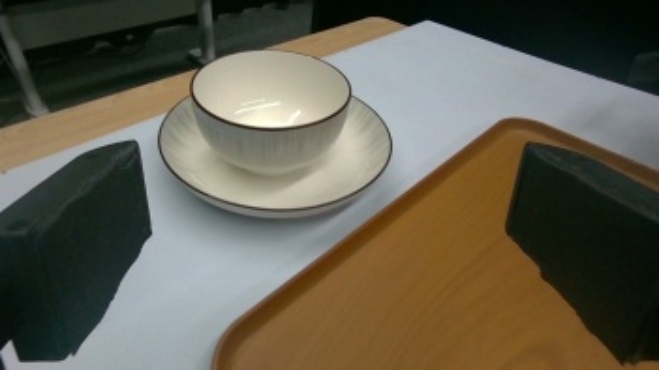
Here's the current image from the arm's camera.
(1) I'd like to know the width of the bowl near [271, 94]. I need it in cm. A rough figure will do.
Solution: 10 centimeters
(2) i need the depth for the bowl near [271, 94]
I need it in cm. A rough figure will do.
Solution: 36 centimeters
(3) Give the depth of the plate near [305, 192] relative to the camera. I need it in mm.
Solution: 306 millimeters
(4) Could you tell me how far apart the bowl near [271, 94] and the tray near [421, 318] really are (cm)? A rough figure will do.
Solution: 22 centimeters
